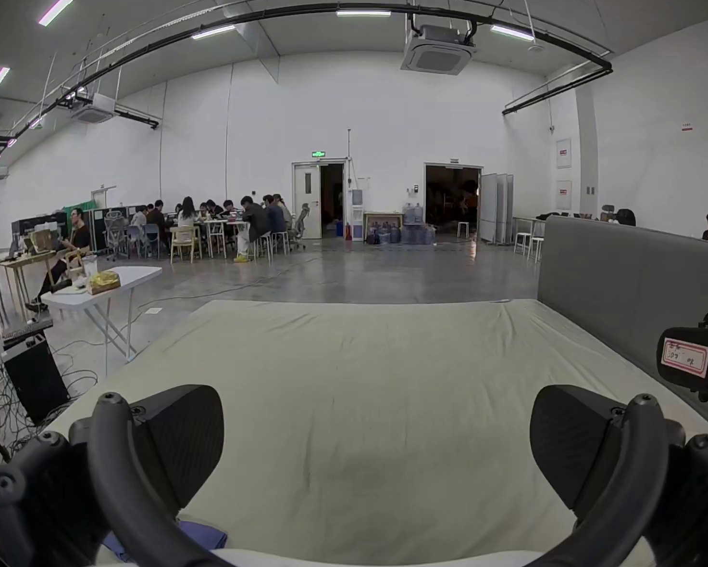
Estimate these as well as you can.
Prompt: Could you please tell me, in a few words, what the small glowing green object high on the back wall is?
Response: An exit sign

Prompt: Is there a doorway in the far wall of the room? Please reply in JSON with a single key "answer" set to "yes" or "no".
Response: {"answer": "yes"}

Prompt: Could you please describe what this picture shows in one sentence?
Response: A wide-angle view from between two black gripper parts shows a surface covered in pale greenish cloth in a large white-walled hall, with a group of people seated at tables in the background.

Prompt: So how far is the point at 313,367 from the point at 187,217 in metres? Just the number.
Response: 4.93

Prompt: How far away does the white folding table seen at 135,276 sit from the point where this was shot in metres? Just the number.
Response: 1.14

